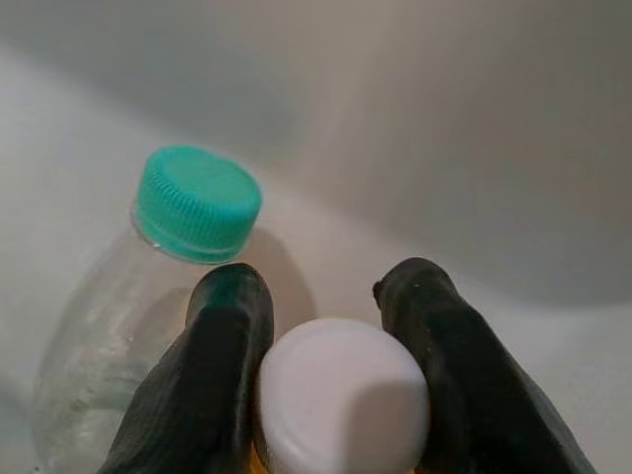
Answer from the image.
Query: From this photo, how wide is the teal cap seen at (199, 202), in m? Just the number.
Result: 0.027
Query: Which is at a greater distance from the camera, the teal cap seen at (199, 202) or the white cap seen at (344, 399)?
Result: teal cap
